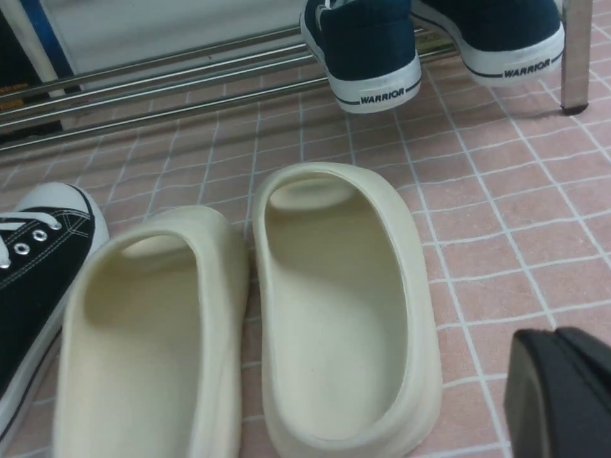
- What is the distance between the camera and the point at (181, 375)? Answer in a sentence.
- From where the picture was taken, the point at (181, 375) is about 13.7 inches away.
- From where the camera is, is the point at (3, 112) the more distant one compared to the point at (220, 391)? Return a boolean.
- true
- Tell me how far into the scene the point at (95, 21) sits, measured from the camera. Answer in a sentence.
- As far as I can tell, the point at (95, 21) is 28.7 inches from the camera.
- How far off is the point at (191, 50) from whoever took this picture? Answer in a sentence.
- The point at (191, 50) appears at a camera distance of 26.4 inches.
